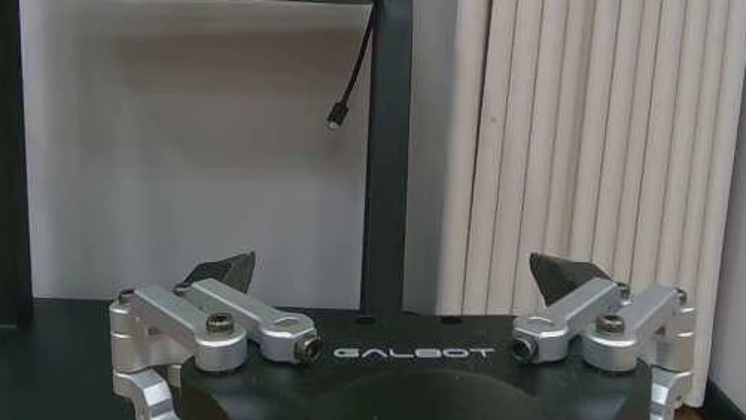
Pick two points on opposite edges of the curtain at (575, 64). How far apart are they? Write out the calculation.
Actual size ≈ 37.0 cm
Edges: (457, 50), (744, 85)
Size in pixels = √((744 - 457)² + (85 - 50)²) = 289 px
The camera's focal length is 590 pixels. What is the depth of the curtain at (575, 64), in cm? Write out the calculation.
Depth = focal length × actual size / size in pixels = 590 × 37.0 / 289 = 75.5 cm
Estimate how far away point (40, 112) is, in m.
0.915
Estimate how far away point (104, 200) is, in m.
0.938
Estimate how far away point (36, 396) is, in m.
0.684
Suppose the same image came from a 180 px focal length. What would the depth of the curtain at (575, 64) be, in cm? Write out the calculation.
Depth = focal length × actual size / size in pixels = 180 × 37.0 / 289 = 23.0 cm
